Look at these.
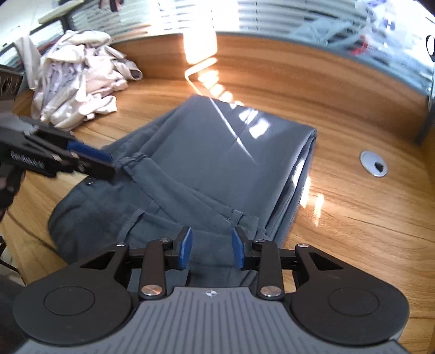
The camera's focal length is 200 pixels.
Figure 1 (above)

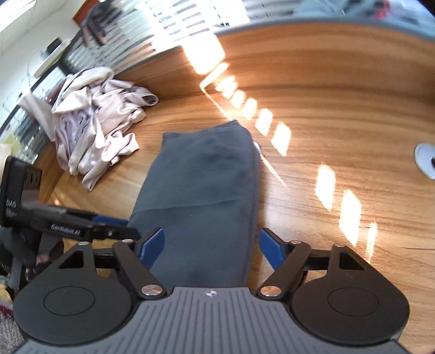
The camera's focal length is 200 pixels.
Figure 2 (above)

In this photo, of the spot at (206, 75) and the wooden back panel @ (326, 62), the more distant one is the spot at (206, 75).
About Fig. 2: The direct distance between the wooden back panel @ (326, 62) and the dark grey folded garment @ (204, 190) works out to 29.6 cm.
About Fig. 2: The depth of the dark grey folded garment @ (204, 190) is 22.6 cm.
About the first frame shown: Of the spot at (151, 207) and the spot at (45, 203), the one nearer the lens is the spot at (151, 207).
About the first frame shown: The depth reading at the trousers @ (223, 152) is 28.5 cm.
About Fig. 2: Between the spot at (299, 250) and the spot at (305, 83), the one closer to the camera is the spot at (299, 250).
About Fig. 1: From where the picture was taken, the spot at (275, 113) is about 35.4 cm away.
